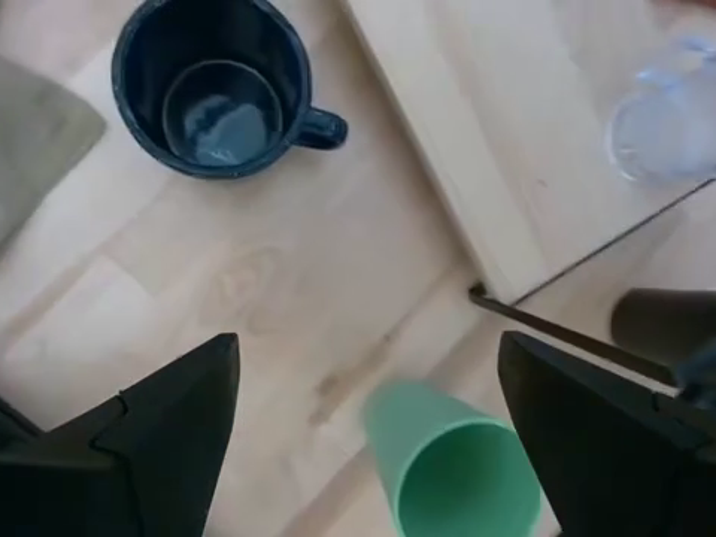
From where the picture was taken, the surface at (600, 403) is about 7.6 cm away.
distance from the surface at (600, 403) to the surface at (573, 243) is roughly 29.9 cm
The camera depth at the surface at (399, 288) is 36.8 cm.
The distance from the camera to the surface at (573, 243) is 34.9 cm.
The surface at (121, 325) has a depth from the camera of 32.5 cm.
The distance between the camera and the surface at (242, 224) comes out to 33.9 cm.
The distance between the lens and the surface at (695, 121) is 36.5 cm.
The distance of the surface at (123, 72) from the surface at (399, 288) is about 22.9 cm.
